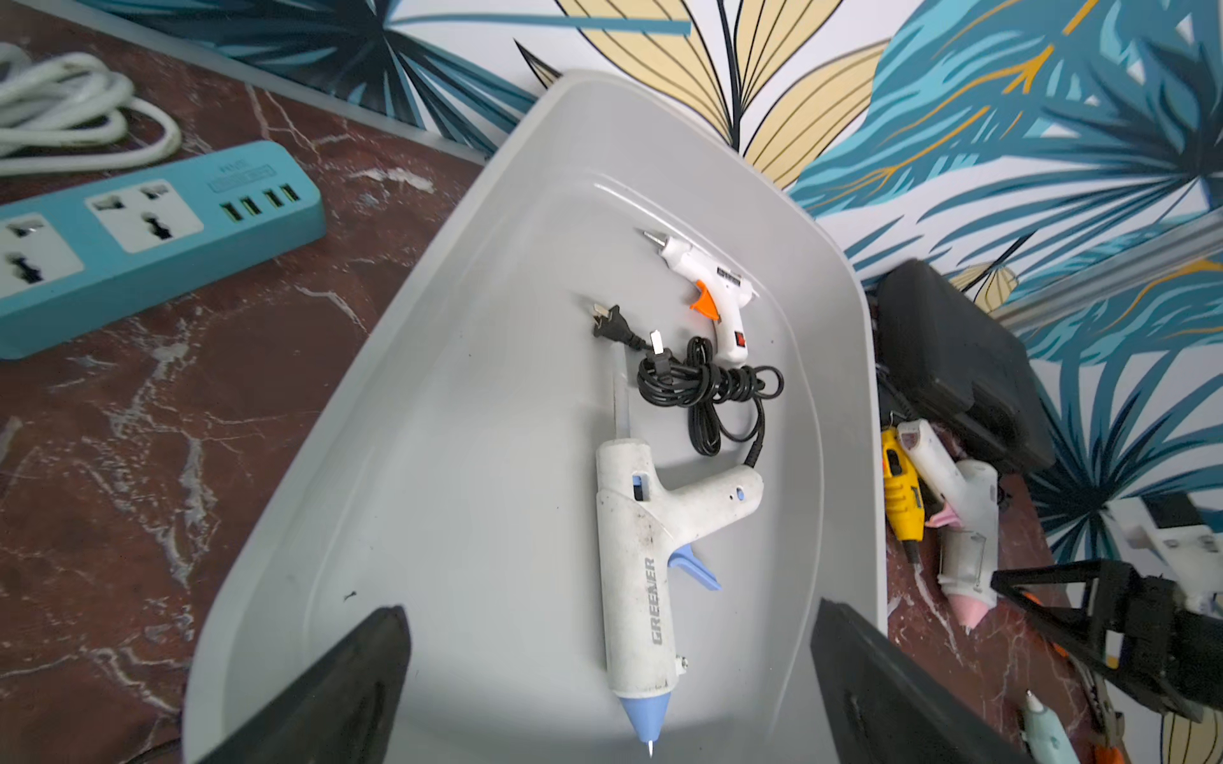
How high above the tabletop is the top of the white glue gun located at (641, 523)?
~48 mm
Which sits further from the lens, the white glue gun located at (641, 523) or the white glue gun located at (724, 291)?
the white glue gun located at (724, 291)
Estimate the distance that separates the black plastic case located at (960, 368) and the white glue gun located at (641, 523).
~454 mm
